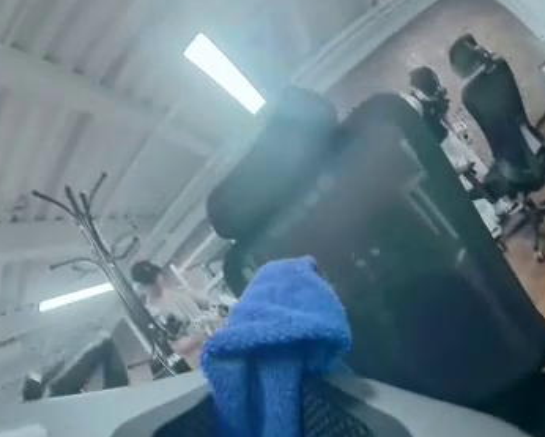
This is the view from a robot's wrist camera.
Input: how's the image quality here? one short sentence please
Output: it's a bit hazy and soft, with glare from a bright ceiling light.
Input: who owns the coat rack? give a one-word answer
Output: unknown
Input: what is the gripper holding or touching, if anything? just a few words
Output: a blue cloth
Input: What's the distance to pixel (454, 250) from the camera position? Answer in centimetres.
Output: about 27.9 cm
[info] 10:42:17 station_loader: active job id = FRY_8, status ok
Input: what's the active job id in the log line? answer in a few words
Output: FRY_8
